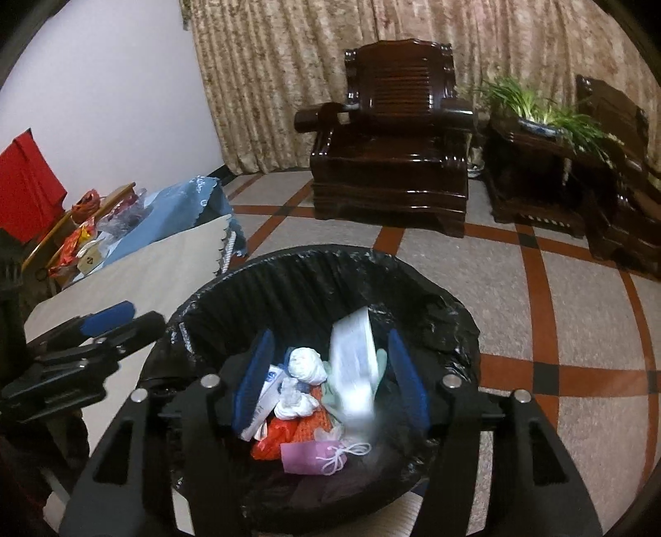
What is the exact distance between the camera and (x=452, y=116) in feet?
2.488

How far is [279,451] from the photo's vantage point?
0.243 metres

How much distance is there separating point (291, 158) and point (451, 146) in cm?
157.3

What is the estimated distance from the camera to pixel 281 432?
26.2 centimetres

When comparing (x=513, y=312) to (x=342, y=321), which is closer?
(x=342, y=321)

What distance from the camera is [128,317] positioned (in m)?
0.171

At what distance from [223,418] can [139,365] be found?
0.333 meters

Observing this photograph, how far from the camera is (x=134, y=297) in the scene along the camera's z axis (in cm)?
39.3

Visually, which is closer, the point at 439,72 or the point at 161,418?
the point at 161,418

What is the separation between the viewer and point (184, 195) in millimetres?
838

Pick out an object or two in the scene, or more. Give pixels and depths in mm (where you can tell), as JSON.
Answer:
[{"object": "black liner", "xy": [322, 272], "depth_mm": 335}, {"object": "white packet", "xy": [353, 367]}, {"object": "pink pouch", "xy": [307, 457], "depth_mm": 211}, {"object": "orange net", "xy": [310, 425]}, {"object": "knotted white bag", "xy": [303, 364], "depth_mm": 323}]

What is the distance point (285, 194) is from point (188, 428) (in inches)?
72.11

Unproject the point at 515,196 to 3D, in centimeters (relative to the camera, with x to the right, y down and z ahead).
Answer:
(94.4, -38.1, 100.8)

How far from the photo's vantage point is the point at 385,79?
1.218 m

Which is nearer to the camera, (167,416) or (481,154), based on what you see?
(167,416)

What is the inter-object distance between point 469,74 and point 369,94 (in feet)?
2.255

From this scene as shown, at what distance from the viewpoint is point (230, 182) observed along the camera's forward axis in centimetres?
227.2

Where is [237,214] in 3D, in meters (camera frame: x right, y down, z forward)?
(-0.673, -0.406, 1.689)
